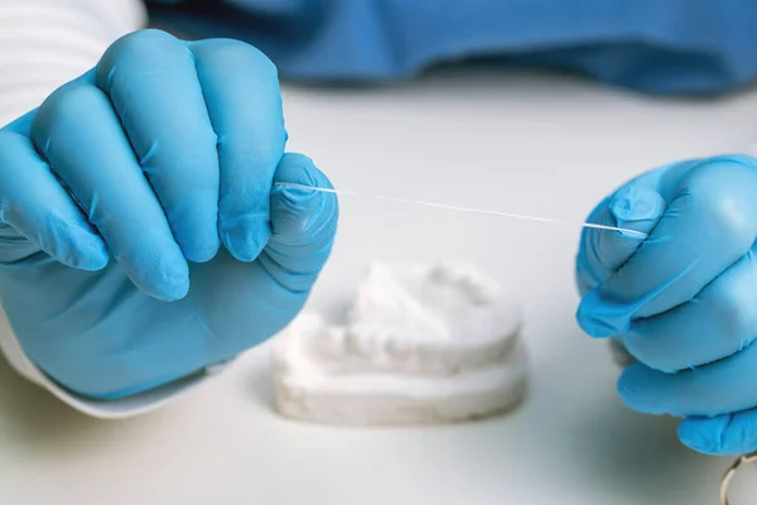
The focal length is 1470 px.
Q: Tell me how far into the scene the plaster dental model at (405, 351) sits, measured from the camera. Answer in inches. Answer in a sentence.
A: In camera coordinates, the plaster dental model at (405, 351) has a depth of 15.0 in.
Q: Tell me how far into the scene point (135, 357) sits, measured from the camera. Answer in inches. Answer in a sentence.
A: In camera coordinates, point (135, 357) has a depth of 14.4 in.
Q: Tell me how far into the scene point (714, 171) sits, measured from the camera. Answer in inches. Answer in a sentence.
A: In camera coordinates, point (714, 171) has a depth of 13.5 in.
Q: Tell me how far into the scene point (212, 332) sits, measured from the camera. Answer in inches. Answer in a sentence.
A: In camera coordinates, point (212, 332) has a depth of 14.4 in.
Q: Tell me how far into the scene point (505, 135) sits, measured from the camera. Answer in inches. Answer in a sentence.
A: In camera coordinates, point (505, 135) has a depth of 19.8 in.
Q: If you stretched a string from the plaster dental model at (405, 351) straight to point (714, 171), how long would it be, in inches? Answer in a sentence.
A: A straight line from the plaster dental model at (405, 351) to point (714, 171) would be 3.6 in long.
